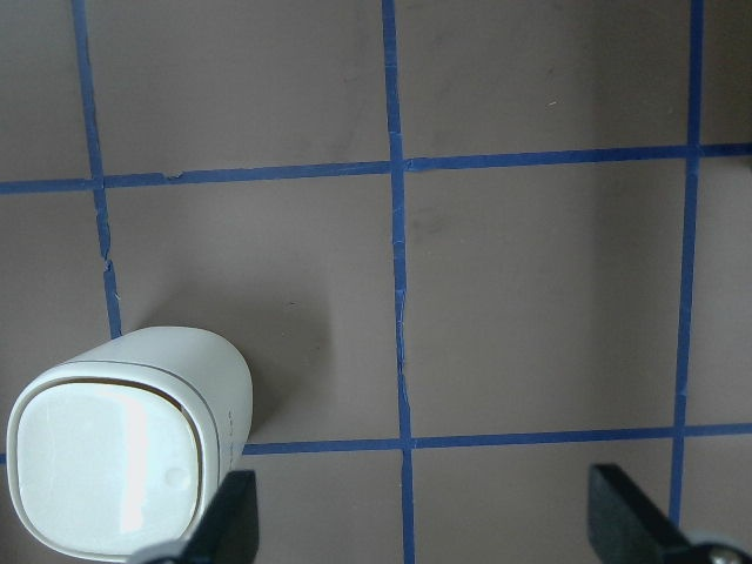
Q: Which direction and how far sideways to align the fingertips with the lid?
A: My estimate is 7.0 in to the left.
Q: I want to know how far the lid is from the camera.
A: Depth: 13.1 in.
